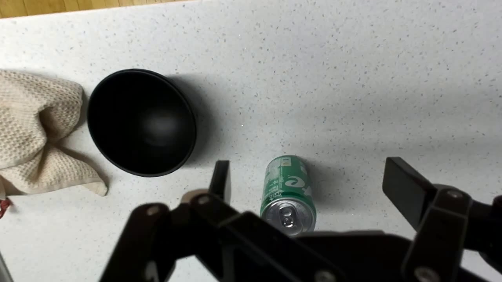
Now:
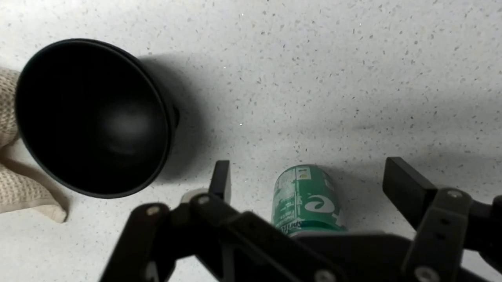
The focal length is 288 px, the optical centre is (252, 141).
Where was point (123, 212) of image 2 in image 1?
[151, 189]
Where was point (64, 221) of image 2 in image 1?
[105, 194]
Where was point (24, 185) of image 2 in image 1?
[80, 167]
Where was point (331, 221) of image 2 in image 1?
[301, 192]
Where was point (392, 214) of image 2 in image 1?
[349, 191]
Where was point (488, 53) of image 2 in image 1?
[414, 81]
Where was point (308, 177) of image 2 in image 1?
[289, 164]
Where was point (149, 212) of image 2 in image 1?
on the gripper
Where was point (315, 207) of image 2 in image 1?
[291, 184]
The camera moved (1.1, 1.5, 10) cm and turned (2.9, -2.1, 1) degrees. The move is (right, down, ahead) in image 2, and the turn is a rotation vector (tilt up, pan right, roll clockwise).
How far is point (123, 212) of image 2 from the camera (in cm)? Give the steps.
In image 1: (151, 189)
Lens distortion: small
Without the rotation = (151, 189) rotated by (-2.9, 2.1, -1) degrees = (163, 205)
Parallax in x = 163 - 123 = 40 px
Pixels from centre = 163 - 252 = -89 px
Depth = (focal length * move right - pixels from centre * move ahead) / parallax = (288 * 1.1 - (-89) * 10) / 40 = (316.8 - (-890)) / 40 = 1206.8 / 40 = 30.2 cm
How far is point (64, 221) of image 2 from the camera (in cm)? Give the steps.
In image 1: (105, 194)
Lens distortion: small
Without the rotation = (105, 194) rotated by (-2.9, 2.1, -1) degrees = (118, 211)
Parallax in x = 118 - 64 = 54 px
Pixels from centre = 118 - 252 = -134 px
Depth = (focal length * move right - pixels from centre * move ahead) / parallax = (288 * 1.1 - (-134) * 10) / 54 = (316.8 - (-1340)) / 54 = 1656.8 / 54 = 30.7 cm
